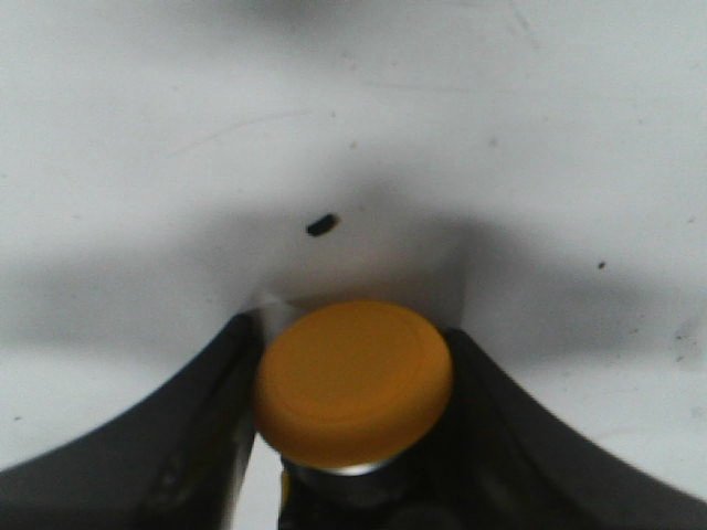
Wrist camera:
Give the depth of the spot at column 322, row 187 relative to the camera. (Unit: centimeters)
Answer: 10.1 centimeters
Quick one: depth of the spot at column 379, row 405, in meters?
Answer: 0.091 meters
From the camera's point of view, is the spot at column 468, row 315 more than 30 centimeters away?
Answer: No
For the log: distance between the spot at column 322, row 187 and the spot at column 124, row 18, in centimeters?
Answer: 4.2 centimeters
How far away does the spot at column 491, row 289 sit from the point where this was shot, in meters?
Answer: 0.113 meters
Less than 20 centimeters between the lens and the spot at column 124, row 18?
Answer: Yes
